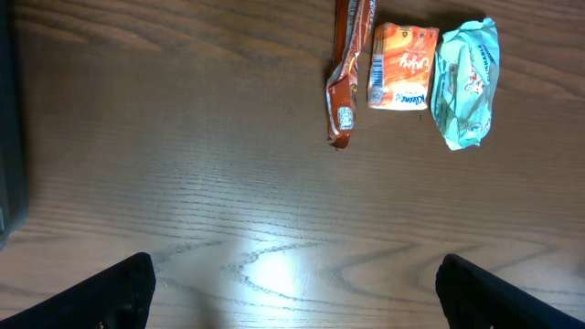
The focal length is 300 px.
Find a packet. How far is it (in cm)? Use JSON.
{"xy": [405, 44], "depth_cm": 25.6}
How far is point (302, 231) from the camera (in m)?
0.319
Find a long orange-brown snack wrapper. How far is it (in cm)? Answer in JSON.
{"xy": [354, 16], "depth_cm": 24.6}
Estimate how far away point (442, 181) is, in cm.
32.8
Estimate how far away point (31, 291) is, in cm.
29.4
